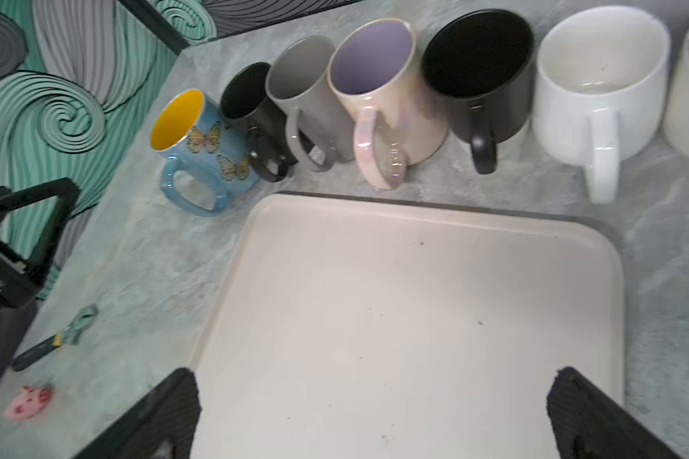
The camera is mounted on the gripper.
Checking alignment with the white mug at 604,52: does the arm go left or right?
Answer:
right
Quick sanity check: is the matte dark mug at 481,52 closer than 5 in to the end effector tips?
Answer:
No
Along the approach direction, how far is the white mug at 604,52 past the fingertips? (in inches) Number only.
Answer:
10
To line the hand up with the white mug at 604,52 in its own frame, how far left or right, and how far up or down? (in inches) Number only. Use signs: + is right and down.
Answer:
8, -2
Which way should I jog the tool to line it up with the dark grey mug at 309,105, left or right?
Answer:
left
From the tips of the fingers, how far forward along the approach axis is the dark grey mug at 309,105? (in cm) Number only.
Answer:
29
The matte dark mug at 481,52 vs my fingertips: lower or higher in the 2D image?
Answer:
Higher
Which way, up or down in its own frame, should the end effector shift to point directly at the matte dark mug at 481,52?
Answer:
up
